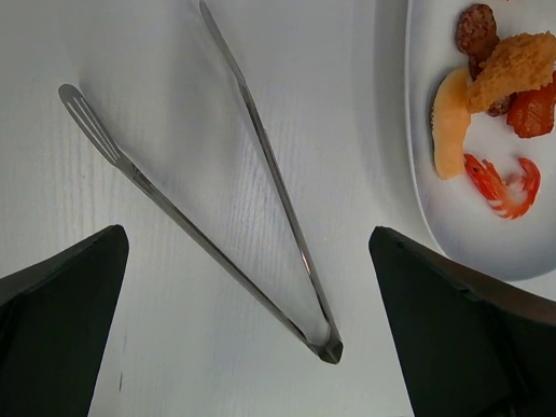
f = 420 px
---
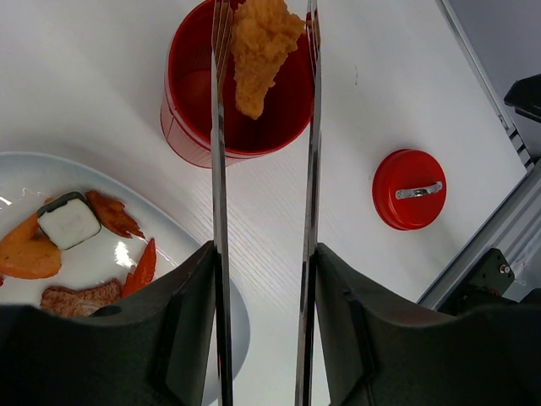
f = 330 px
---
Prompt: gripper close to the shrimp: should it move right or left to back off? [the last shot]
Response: right

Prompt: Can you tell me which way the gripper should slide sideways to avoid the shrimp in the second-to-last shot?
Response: left

